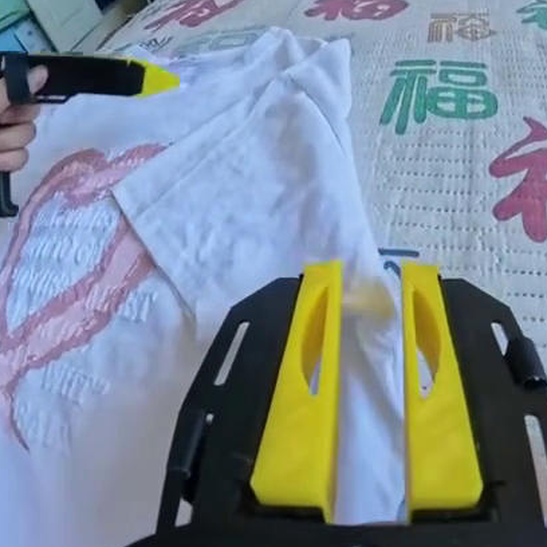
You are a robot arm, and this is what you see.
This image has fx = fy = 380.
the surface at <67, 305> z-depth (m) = 0.282
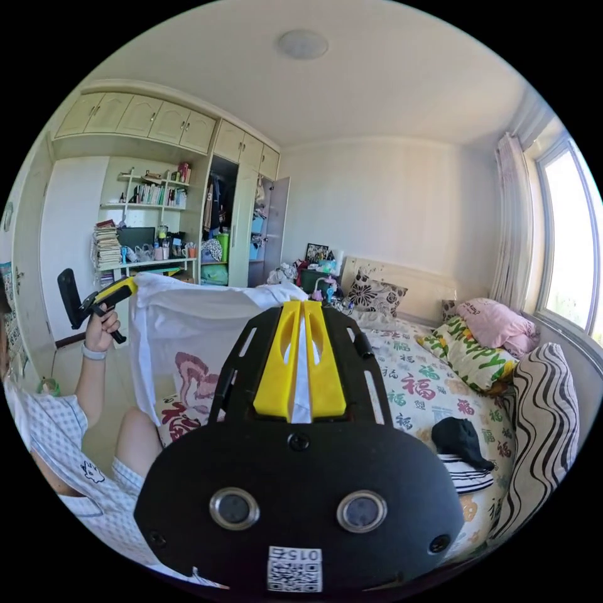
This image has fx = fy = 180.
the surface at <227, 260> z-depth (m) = 2.341
